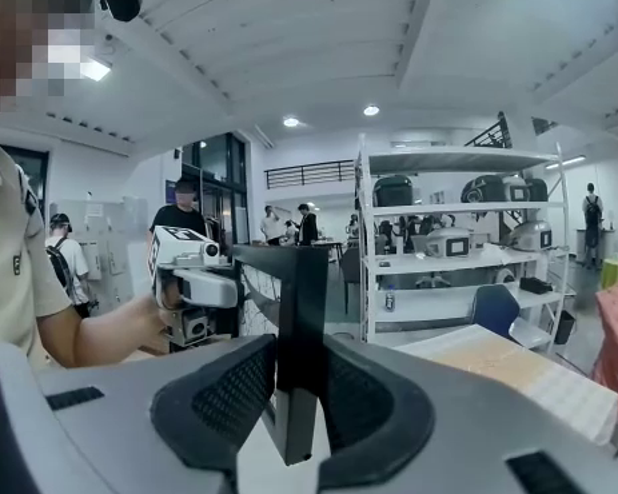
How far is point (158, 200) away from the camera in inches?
103.83

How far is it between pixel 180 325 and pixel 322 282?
0.712ft

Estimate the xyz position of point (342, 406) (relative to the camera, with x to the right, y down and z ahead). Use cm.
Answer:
(1.6, 7.5, 8.1)

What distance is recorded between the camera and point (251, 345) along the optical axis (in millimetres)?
93

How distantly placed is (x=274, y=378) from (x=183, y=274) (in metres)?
0.158

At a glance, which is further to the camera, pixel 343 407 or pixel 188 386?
pixel 343 407

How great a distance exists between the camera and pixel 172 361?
0.215ft

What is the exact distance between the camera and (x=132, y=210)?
7.309 ft

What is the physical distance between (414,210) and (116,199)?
131.11 inches

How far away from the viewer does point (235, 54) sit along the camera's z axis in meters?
1.141

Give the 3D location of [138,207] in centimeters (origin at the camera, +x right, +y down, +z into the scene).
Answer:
(-244.9, -54.8, 230.3)

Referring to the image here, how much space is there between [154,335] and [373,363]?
330mm

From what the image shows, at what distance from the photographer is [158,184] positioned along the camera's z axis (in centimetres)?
262.6

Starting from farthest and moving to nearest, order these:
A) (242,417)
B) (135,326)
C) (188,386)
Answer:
(135,326) > (242,417) > (188,386)

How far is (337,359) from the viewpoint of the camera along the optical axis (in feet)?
0.290

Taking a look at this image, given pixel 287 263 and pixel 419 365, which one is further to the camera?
pixel 287 263

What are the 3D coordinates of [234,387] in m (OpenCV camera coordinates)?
(-0.030, 0.059, 0.072)

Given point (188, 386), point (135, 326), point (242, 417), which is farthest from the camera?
point (135, 326)

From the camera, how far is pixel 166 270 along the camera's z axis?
0.210 meters

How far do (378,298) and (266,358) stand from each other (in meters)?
1.258

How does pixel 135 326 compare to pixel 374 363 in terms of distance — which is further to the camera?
pixel 135 326

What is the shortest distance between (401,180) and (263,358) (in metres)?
1.398

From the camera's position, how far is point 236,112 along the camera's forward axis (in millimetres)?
1802
